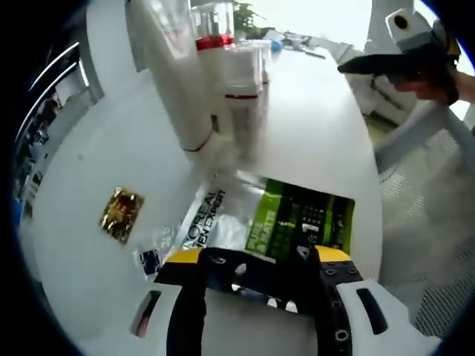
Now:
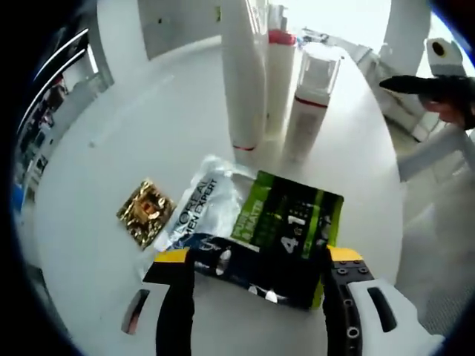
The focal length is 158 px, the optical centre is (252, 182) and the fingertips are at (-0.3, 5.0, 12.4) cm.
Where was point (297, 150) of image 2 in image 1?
[242, 146]
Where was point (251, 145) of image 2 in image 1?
[197, 146]
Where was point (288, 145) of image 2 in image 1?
[235, 143]
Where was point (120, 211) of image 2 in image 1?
[100, 219]
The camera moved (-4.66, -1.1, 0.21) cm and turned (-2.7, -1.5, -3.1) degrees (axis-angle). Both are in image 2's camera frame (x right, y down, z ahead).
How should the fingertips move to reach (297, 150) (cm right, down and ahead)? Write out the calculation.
Match in image 1: (242, 146)
Lens distortion: small
Without the rotation = (242, 146) rotated by (2.7, 1.5, 3.1) degrees = (248, 138)
Shift in x = 248 - 297 = -49 px
Pixels from centre = 248 - 252 = -4 px
Depth = (focal length * move right - pixels from centre * move ahead) / shift = (158 * (-4.66) - (-4) * 0.21) / (-49) = (-736.28 - (-0.84)) / (-49) = -735.44 / (-49) = 15.0 cm
Right of the camera ~ 4.4 cm
Down from the camera ~ -3.2 cm
From the fingertips = (right, down, depth) - fingertips = (4.4, -3.2, 15.0) - (-0.3, 5.0, 12.4) = (4.7, -8.2, 2.6) cm
Between the fingers? no
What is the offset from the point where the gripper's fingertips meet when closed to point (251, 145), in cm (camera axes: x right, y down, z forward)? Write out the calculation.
Match in image 1: (197, 146)
Lens distortion: too large to triangulate
Estimated depth ~ 13.6 cm
Right of the camera = (x - centre x) * depth / focal length = (251 - 252) * 13.6 / 158 = -0.1 cm
Down from the camera = (y - centre y) * depth / focal length = (145 - 182) * 13.6 / 158 = -3.2 cm
From the fingertips = (right, down, depth) - fingertips = (-0.1, -3.2, 13.6) - (-0.3, 5.0, 12.4) = (0.2, -8.2, 1.2) cm
Between the fingers? no
